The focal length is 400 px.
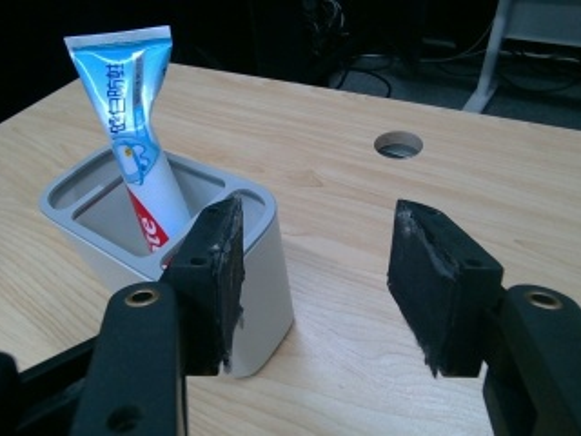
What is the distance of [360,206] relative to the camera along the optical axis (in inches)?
14.15

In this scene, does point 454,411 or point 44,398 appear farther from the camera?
point 454,411

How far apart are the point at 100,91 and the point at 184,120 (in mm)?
296

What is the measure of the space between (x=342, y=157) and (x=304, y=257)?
135 millimetres

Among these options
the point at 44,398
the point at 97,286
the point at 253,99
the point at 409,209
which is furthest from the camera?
the point at 253,99

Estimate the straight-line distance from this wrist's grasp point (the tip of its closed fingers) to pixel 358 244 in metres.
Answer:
0.222

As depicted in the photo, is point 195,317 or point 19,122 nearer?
point 195,317

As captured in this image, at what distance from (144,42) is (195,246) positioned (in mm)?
183

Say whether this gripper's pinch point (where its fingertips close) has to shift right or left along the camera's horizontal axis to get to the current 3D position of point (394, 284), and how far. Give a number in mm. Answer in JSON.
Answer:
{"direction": "right", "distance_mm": 19}

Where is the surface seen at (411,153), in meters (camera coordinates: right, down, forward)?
(0.129, -0.069, 0.422)

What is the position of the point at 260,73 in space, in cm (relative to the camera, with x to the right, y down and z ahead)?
(-12.0, -57.9, 157.8)

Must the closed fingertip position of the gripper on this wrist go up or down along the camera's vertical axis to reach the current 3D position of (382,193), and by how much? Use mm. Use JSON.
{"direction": "up", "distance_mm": 29}

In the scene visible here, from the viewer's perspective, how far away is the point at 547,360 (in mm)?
54

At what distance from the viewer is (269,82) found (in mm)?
547

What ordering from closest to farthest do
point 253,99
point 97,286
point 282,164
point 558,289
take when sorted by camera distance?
point 558,289 → point 97,286 → point 282,164 → point 253,99

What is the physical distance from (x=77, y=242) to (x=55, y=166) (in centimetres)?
30.1

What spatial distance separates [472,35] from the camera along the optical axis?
175.1 centimetres

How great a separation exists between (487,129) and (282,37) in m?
1.257

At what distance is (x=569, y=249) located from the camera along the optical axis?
0.981 feet

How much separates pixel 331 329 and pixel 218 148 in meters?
0.262

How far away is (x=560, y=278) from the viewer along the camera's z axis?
28.3cm

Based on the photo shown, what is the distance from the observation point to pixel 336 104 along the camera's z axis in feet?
1.591

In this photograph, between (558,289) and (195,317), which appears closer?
(195,317)

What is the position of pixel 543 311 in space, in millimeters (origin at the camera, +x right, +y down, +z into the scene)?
(41, 15, 64)

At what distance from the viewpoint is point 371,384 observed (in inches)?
9.81

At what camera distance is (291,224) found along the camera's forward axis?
0.355m

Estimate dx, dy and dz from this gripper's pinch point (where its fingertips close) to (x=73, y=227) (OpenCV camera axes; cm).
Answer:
(-12.9, -0.1, 10.5)
